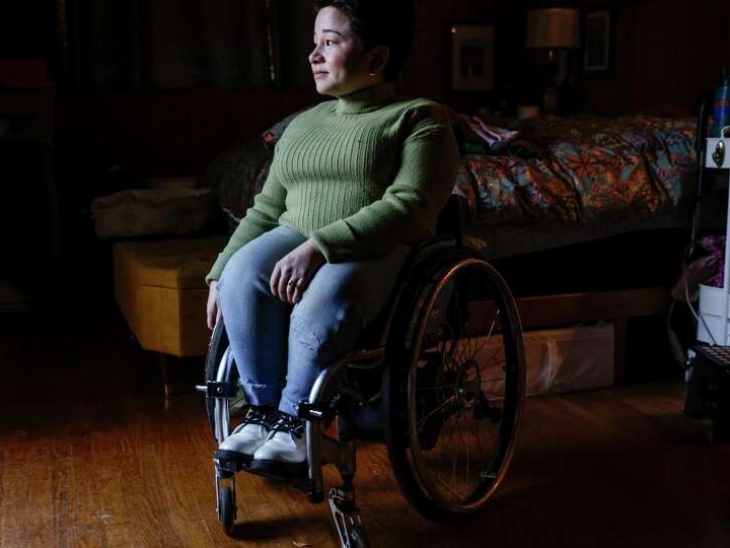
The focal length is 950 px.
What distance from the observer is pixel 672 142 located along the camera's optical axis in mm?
2834

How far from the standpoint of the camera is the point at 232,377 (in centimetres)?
176

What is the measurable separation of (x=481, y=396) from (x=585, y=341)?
0.93m

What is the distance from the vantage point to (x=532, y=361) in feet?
8.70

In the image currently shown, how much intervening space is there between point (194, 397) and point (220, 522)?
919 millimetres

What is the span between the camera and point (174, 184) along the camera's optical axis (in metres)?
4.00

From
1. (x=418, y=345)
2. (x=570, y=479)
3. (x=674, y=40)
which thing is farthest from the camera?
(x=674, y=40)

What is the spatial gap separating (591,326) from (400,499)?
1048 millimetres

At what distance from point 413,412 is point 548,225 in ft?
4.16

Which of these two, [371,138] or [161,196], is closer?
[371,138]

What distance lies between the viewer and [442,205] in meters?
1.71

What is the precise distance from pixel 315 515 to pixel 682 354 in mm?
1419

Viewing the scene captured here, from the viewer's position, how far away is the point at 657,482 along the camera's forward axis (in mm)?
2056

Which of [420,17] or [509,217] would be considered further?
[420,17]

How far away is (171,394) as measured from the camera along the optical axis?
2.70 m

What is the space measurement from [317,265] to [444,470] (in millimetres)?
725

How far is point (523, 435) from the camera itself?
7.72 ft

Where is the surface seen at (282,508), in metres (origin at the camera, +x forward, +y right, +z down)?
(1.89, -0.17, 0.47)

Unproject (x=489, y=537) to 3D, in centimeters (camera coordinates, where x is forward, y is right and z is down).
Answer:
(177, 23, 49)

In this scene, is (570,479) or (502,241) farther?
(502,241)

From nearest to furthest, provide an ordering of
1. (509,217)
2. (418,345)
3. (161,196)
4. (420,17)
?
1. (418,345)
2. (509,217)
3. (161,196)
4. (420,17)

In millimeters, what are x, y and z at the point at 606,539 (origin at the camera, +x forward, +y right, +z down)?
(1762, 448, 492)

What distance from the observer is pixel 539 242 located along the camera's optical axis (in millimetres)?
2714
